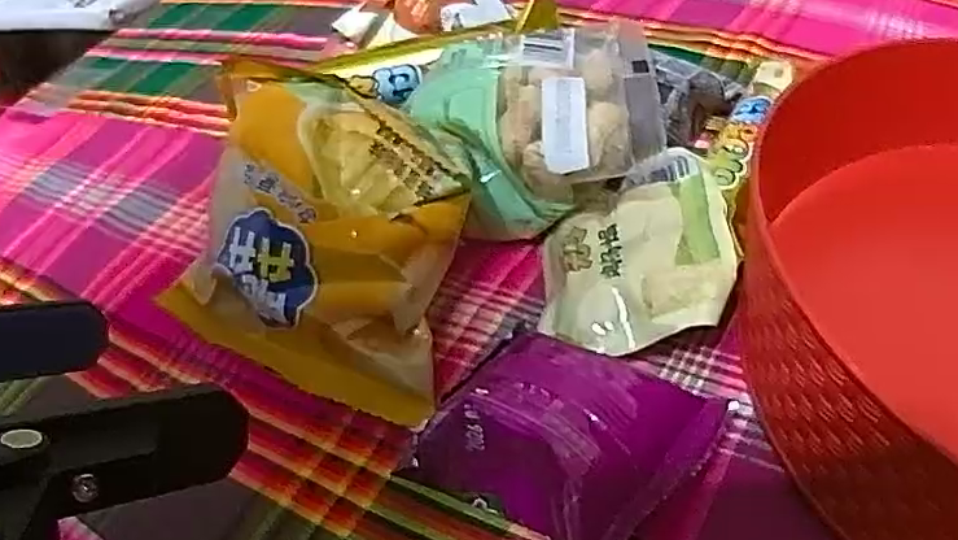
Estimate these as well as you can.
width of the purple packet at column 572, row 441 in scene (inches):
2.1
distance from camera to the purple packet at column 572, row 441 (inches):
6.7
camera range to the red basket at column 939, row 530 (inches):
5.7
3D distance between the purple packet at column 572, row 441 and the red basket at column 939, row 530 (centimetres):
7.9
